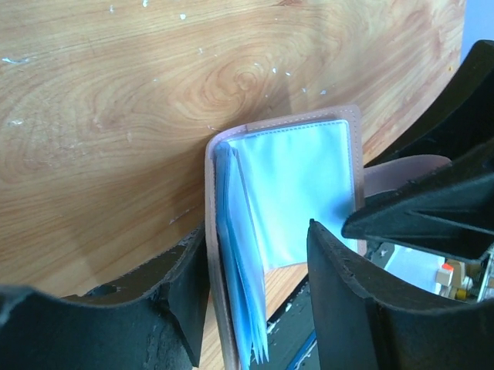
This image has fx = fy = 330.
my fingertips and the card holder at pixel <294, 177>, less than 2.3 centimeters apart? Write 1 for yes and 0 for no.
0
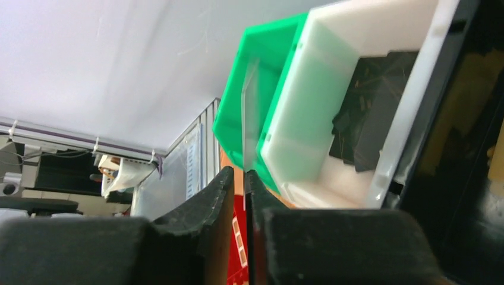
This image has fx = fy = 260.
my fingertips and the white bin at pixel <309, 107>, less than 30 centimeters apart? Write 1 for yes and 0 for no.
1
